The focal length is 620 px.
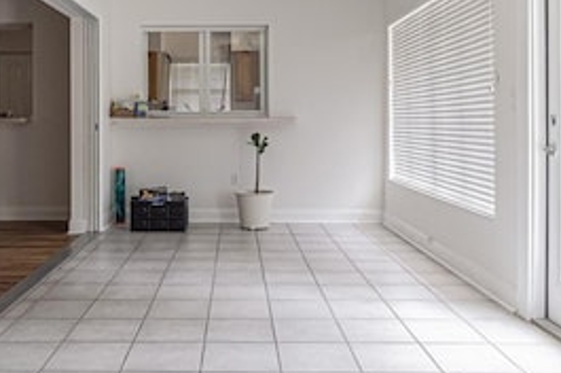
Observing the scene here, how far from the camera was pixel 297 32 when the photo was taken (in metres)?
6.68

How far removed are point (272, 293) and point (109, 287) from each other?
1072 millimetres

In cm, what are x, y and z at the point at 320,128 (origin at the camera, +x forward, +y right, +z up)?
(683, 42, 66)

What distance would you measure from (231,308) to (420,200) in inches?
98.8

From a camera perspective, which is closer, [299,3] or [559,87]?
[559,87]

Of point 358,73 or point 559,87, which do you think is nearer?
point 559,87

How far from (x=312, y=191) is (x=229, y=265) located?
7.40ft

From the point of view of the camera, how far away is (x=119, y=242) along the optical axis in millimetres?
5672

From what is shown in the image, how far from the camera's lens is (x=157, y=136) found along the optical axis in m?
6.73

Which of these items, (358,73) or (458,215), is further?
(358,73)

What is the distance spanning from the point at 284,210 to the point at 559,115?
393 centimetres

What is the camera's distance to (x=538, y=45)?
3.38 metres

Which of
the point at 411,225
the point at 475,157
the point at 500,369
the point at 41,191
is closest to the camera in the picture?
the point at 500,369

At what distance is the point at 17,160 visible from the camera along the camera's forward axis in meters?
6.96

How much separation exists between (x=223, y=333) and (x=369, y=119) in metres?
4.05

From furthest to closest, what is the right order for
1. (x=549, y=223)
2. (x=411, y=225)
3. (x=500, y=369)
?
(x=411, y=225) > (x=549, y=223) > (x=500, y=369)

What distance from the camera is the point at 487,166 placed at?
420 cm

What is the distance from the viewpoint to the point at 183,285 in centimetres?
423

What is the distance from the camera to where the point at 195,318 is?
3.51 m

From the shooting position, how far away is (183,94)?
675 cm

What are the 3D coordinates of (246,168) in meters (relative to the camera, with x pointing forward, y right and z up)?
(6.83, -0.39, 0.22)

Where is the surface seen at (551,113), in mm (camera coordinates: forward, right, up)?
(3362, 1402, 399)

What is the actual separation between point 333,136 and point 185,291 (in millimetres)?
3248
